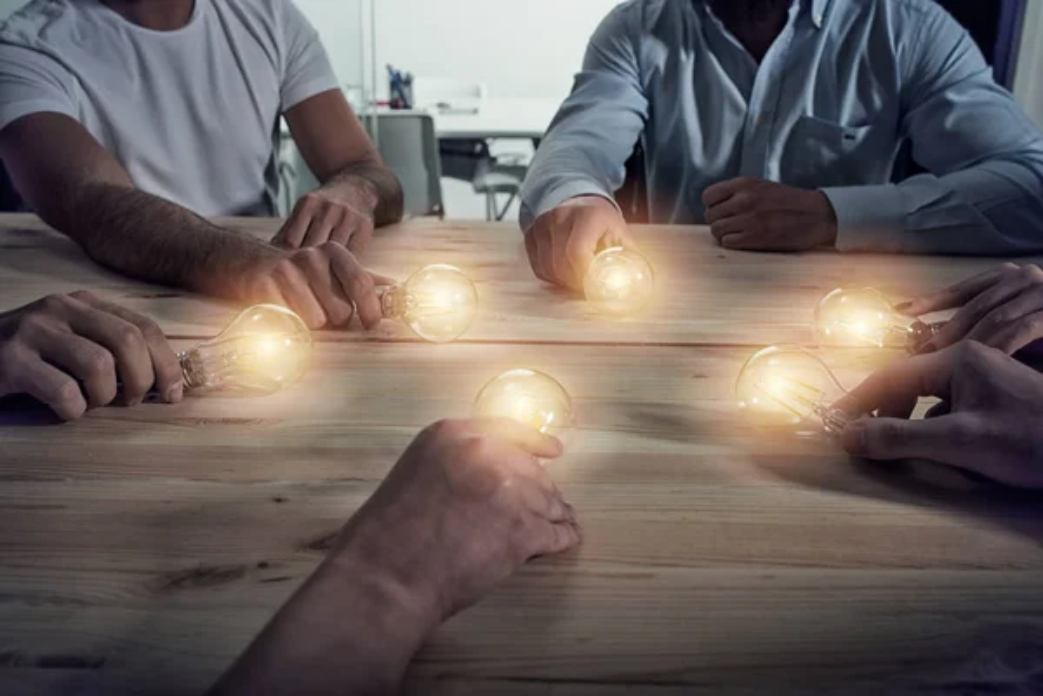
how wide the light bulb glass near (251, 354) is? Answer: About 5.7 cm
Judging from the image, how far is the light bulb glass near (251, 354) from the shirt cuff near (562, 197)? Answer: About 41.2 cm
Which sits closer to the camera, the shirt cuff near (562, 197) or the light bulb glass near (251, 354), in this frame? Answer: The light bulb glass
